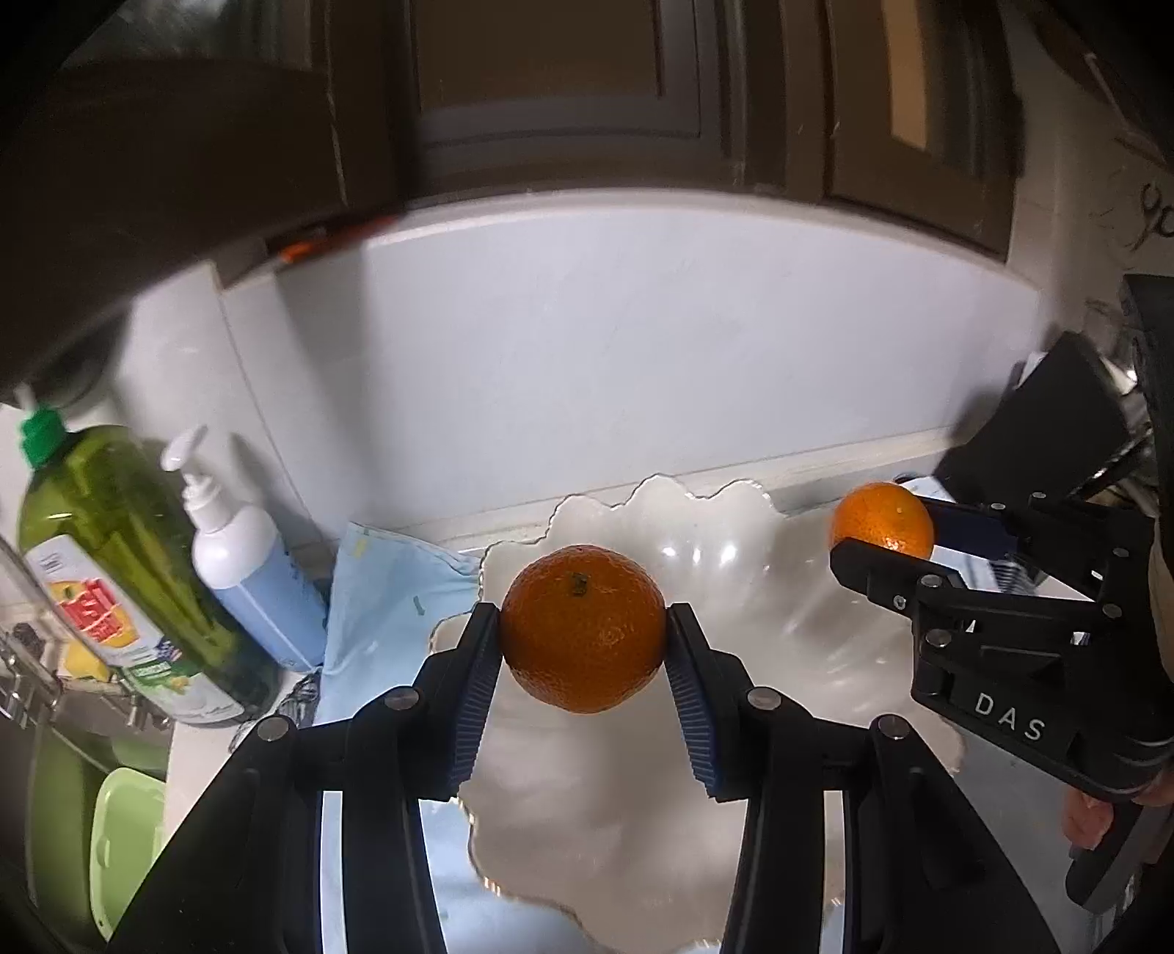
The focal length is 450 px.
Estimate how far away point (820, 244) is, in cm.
22.4
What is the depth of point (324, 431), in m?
0.235
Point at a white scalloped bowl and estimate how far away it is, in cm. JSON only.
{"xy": [742, 544], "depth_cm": 29.5}
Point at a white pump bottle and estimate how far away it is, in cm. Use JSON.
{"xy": [241, 566], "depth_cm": 19.7}
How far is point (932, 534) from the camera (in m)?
0.136
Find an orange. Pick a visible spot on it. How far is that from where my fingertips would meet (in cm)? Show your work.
Where the fingertips would meet: pixel (581, 617), depth ~ 13.1 cm
Orange: pixel (583, 628), depth ~ 10.3 cm
Forward = object depth - fingertip depth = 10.3 - 13.1 = -2.8 cm
Right of the fingertips ~ 0.1 cm
Down from the fingertips ~ -0.4 cm
Distance = sqrt(forward**2 + right**2 + down**2) = sqrt((-2.8)**2 + 0.1**2 + (-0.4)**2) = 2.8 cm
